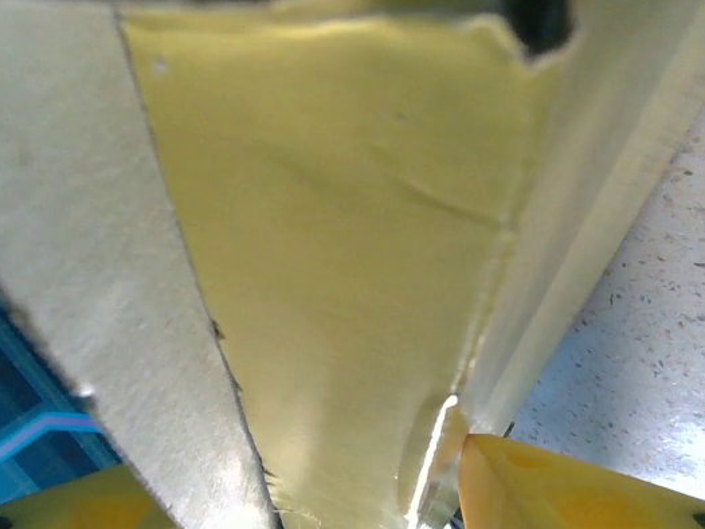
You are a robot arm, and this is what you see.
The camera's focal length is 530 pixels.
Query: In this picture, how far from the camera is pixel (x=686, y=140)?
Result: The camera is 0.151 meters from pixel (x=686, y=140).
Query: In this picture, how far from the camera is pixel (x=137, y=296)?
Result: The camera is 0.054 meters from pixel (x=137, y=296).
Query: In this picture, how far from the camera is pixel (x=484, y=122)?
Result: The camera is 0.044 meters from pixel (x=484, y=122).
Query: In this picture, how far from the camera is pixel (x=328, y=360)?
Result: The camera is 0.067 meters from pixel (x=328, y=360).
